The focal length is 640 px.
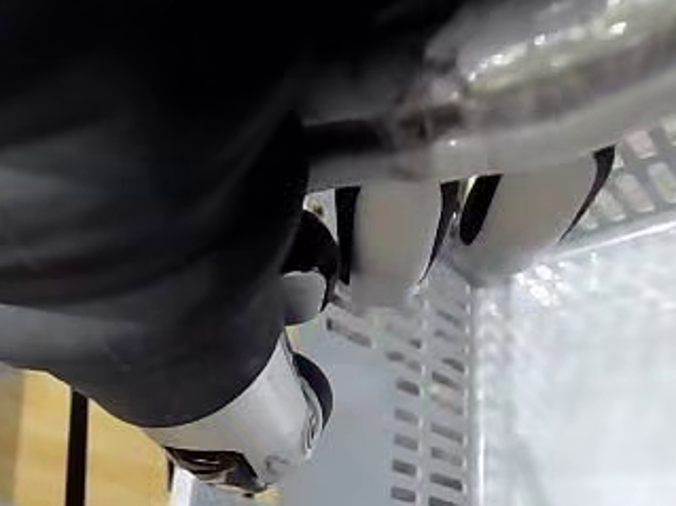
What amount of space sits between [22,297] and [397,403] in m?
0.254

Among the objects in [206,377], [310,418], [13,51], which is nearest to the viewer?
[13,51]

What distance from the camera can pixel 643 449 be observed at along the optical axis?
0.302 m

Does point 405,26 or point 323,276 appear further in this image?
point 323,276

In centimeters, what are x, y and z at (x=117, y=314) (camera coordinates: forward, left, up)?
(6.7, 2.4, -0.6)

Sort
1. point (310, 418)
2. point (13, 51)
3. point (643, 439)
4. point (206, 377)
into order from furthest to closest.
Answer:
point (643, 439) → point (310, 418) → point (206, 377) → point (13, 51)

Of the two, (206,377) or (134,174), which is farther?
(206,377)

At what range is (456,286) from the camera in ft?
1.209

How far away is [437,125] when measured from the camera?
0.067 m

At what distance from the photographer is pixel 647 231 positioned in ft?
1.113

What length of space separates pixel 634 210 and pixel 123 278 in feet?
1.047

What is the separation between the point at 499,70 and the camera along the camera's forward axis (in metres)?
0.062

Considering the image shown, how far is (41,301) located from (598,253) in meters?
0.326

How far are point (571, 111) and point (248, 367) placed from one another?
0.159 feet

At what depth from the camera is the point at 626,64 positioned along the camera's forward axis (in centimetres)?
6.1

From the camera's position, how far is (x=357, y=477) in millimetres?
266

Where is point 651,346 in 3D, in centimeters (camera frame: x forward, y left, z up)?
(32.0, -14.8, -4.6)

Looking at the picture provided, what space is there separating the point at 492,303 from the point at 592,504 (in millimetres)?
118

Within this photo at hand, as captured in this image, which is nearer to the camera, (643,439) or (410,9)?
(410,9)

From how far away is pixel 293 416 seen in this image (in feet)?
0.365

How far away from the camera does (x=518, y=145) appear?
6.8cm

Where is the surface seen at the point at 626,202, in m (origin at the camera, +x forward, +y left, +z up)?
(0.332, -0.135, 0.022)

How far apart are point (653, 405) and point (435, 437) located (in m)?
0.100
